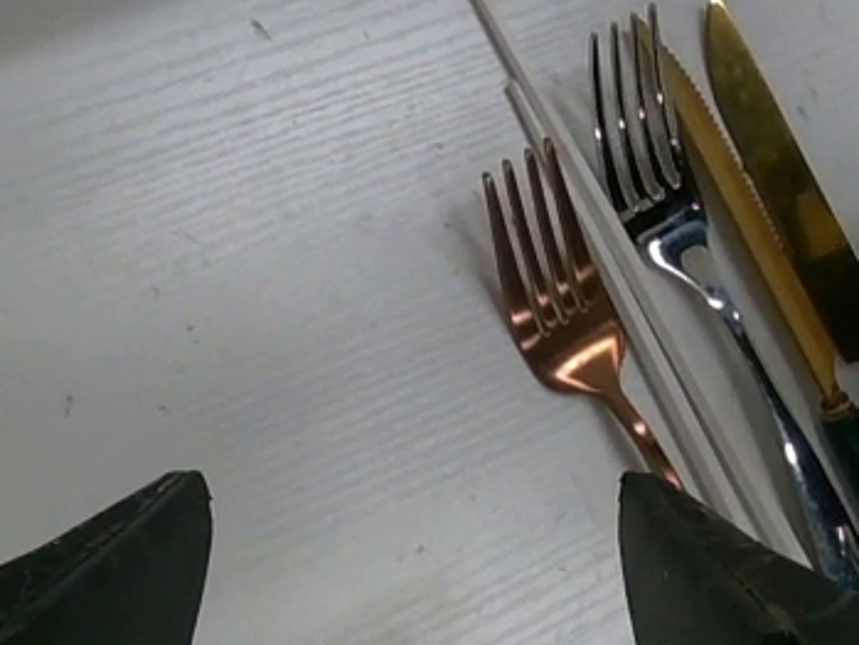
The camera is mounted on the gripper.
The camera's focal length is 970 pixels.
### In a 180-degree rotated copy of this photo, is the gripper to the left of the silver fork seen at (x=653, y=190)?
No.

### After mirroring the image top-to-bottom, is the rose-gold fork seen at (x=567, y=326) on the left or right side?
Right.

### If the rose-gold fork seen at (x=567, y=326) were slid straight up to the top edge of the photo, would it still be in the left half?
No.

